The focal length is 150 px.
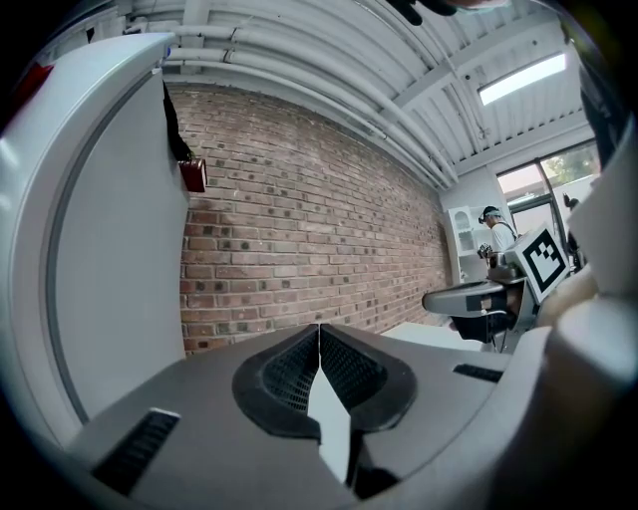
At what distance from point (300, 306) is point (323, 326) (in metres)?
0.640

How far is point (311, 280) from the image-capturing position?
0.757 m

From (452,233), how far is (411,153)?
4.075 ft

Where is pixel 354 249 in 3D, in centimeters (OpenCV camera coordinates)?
(22.1, -2.7, 94.3)

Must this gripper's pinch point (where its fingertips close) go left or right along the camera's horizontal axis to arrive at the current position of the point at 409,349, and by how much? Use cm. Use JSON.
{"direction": "right", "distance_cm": 4.0}

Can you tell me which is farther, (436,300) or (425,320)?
(425,320)

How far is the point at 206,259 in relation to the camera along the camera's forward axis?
1.741ft

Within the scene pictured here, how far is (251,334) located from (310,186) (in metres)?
0.830

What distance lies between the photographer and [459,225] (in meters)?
1.686

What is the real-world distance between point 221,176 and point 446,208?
341.5 centimetres

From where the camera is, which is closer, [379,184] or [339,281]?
[339,281]

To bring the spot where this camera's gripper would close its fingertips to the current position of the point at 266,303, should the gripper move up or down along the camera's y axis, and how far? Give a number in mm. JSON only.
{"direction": "down", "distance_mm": 167}

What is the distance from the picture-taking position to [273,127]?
789 millimetres

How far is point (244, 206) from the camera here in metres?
0.641

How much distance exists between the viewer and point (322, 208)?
34.09 inches

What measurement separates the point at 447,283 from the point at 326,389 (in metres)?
2.379

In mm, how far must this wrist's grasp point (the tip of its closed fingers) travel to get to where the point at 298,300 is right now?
627

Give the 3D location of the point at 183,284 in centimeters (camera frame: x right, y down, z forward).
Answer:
(-53.5, 12.2, 46.9)

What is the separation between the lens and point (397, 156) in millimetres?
1609

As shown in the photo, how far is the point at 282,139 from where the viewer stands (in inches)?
31.70

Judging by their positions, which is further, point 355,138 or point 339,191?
point 355,138

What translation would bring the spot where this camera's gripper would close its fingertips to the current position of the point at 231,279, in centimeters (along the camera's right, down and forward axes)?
(-37.4, 5.4, 46.0)

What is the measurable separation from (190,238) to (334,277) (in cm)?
71.8

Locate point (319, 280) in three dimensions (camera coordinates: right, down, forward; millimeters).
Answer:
(-1, 141, 779)

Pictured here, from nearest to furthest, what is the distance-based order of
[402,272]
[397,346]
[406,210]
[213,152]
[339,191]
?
[397,346], [213,152], [339,191], [402,272], [406,210]

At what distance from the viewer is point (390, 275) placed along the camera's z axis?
1101 millimetres

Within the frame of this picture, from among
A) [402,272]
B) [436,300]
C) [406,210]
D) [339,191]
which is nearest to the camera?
[436,300]
